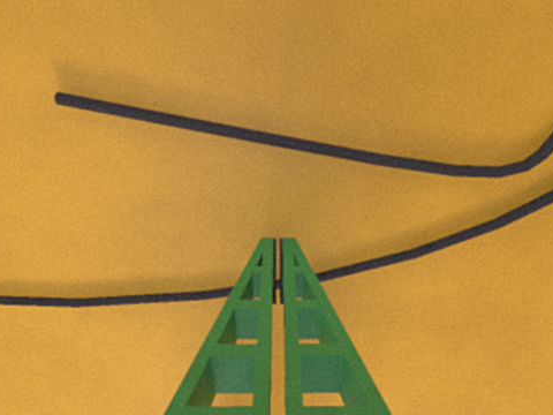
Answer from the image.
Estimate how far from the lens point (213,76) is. 0.110 meters.
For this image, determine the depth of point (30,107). 0.117 meters.
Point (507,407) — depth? 0.181 meters.
